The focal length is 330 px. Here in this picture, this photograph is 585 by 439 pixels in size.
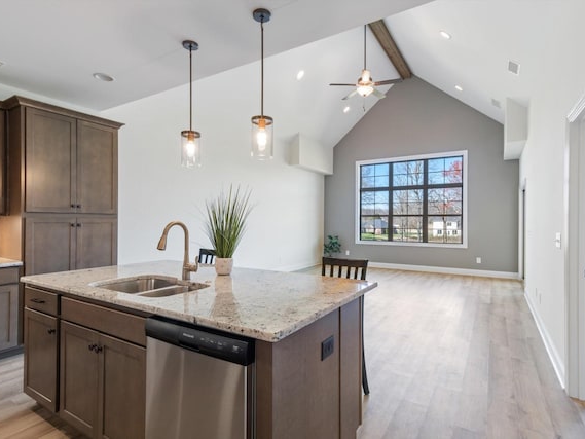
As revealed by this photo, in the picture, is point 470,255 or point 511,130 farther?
point 470,255

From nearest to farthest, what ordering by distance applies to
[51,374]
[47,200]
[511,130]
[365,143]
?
[51,374] → [47,200] → [511,130] → [365,143]

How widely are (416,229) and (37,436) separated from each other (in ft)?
24.8

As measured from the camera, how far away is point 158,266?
2576mm

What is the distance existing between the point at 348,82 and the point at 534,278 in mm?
5064

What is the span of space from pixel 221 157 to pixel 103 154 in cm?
237

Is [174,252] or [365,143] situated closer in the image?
[174,252]

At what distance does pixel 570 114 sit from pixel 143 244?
4.59 m

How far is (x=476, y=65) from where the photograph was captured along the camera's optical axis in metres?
4.69

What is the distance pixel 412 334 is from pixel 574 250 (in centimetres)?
176

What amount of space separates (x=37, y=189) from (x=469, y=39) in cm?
509

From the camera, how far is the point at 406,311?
173 inches

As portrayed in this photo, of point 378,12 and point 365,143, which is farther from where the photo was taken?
point 365,143

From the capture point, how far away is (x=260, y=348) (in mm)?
1166

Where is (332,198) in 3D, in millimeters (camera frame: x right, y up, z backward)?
(1103, 563, -8951)

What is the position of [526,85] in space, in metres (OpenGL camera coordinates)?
(2.90, 1.65, -3.99)

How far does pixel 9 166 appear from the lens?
301 centimetres

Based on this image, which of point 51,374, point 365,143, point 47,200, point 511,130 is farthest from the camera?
point 365,143

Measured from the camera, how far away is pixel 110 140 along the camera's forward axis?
3.55m

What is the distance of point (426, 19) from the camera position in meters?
4.47

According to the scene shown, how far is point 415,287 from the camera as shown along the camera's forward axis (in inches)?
232

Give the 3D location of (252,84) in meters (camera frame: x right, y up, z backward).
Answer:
(-0.65, 2.20, -5.36)

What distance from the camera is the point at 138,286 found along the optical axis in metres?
2.20
